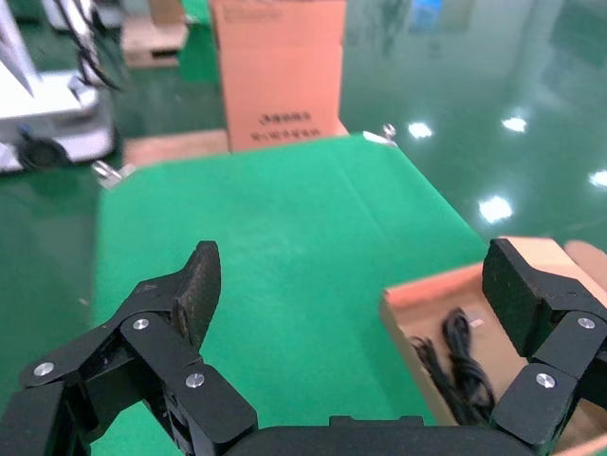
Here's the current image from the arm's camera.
- How far is the box seen at [435, 285] from where the picture was taken? Use cm. Answer in JSON.
- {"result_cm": 56.6}
- Give me the depth of the large carton seen at [279, 71]. Use cm. Answer in JSON.
- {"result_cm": 142.9}
- Please report how much more distance separates the camera from the spot at [174, 181] than from the spot at [373, 408]. Use cm. Answer in JSON.
- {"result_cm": 32.9}
- What distance is the spot at [156, 57] from the camera at? Use cm. Answer in JSON.
- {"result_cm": 329.6}
- farther from camera: the spot at [275, 131] than the spot at [455, 379]? Answer in JSON.
- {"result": true}
- The spot at [311, 348] is how far from the camera? Use cm. Answer in JSON.
- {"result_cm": 53.8}
